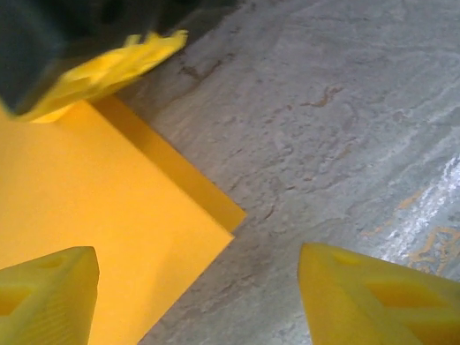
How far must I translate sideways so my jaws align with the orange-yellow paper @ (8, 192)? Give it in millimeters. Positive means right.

-74

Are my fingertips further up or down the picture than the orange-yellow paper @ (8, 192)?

down

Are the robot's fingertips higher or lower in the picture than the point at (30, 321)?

higher

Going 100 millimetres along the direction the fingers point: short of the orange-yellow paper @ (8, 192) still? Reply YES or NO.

NO

